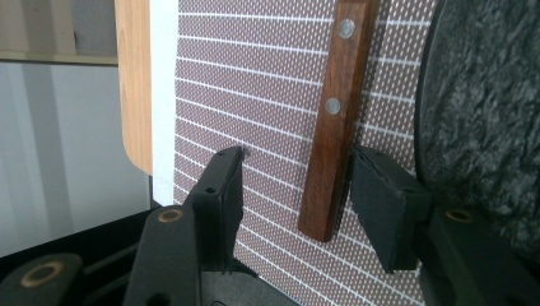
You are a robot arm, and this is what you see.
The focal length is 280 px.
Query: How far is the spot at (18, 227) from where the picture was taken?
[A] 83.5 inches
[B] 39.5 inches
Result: [B]
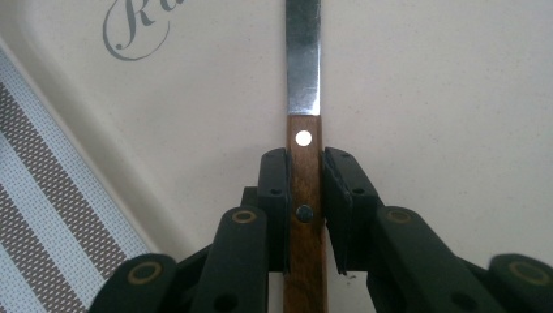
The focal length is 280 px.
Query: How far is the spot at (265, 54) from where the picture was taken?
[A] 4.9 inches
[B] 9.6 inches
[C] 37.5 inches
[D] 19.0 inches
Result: [A]
